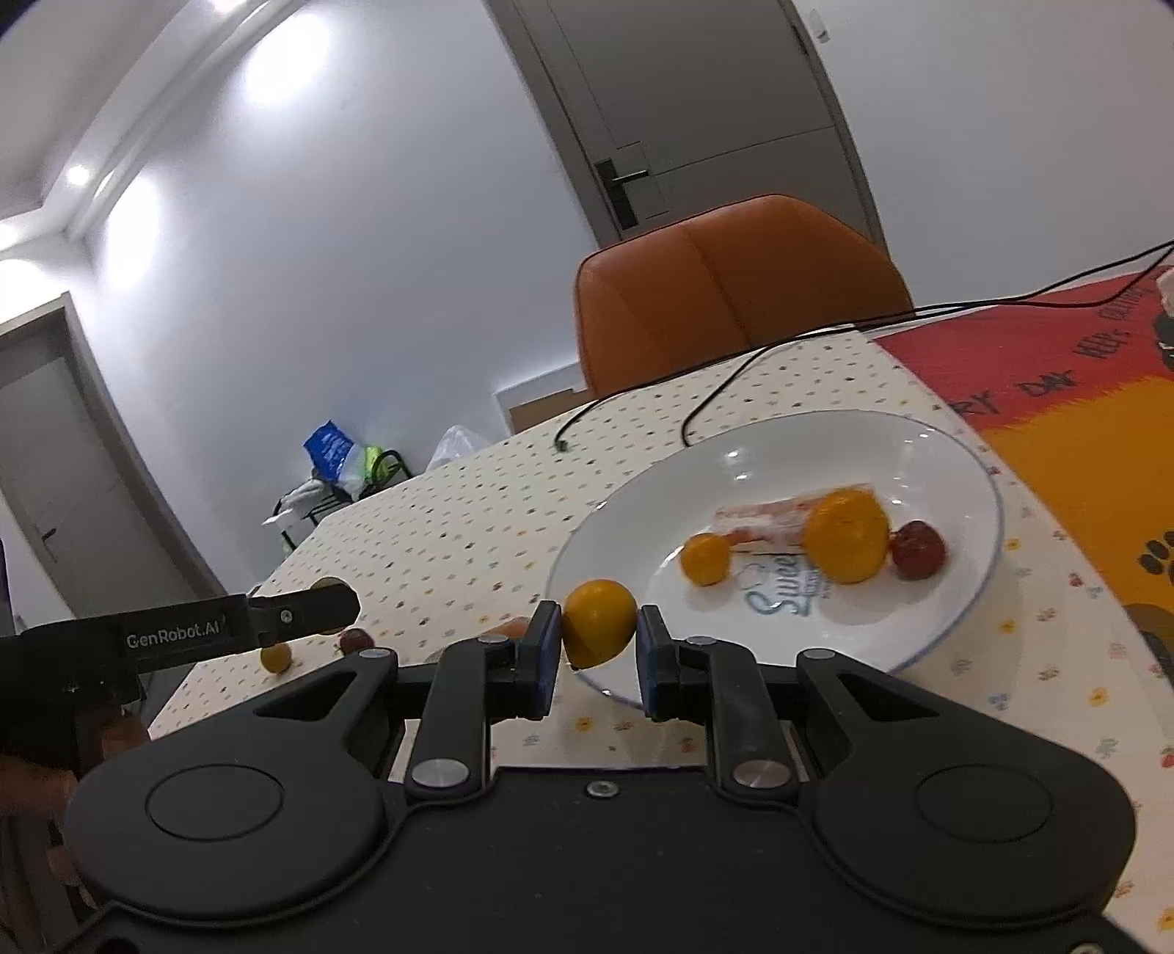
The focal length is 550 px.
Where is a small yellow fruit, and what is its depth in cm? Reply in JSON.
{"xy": [705, 560], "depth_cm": 25.7}
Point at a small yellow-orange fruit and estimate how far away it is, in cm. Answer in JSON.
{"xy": [599, 622], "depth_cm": 12.7}
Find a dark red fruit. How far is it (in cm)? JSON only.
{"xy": [918, 551], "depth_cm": 19.6}
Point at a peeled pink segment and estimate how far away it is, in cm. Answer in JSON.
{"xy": [764, 518], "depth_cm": 26.1}
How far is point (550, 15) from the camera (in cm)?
124.3
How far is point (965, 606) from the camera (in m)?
0.145
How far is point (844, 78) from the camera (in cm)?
114.8
